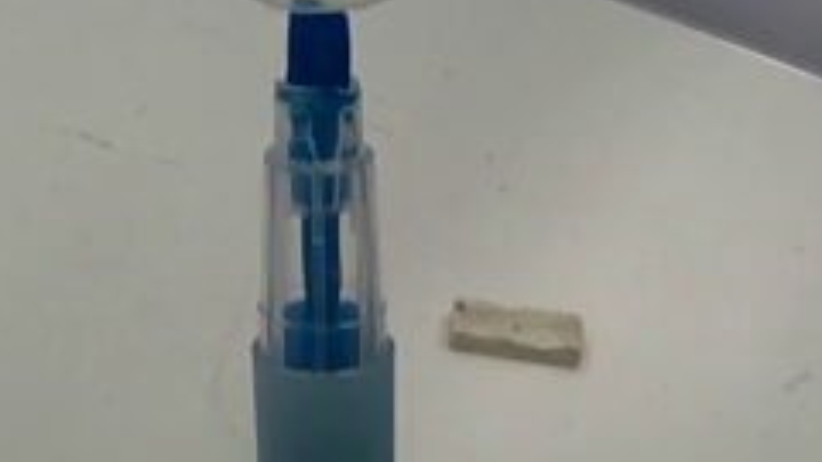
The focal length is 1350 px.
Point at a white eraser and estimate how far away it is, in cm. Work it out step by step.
Pixel: (518, 330)
Opposite edges: (445, 323), (584, 343)
Size in the image = sqrt((584 - 445)^2 + (343 - 323)^2) = 140 px
True size ≈ 5.7 cm
Distance = focal length * true size / size in the image = 1350 * 5.7 / 140 = 55.0 cm
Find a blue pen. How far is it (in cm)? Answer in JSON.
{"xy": [316, 422], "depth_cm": 10.3}
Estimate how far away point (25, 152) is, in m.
0.601
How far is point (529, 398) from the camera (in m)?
0.536
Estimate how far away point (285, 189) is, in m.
0.096
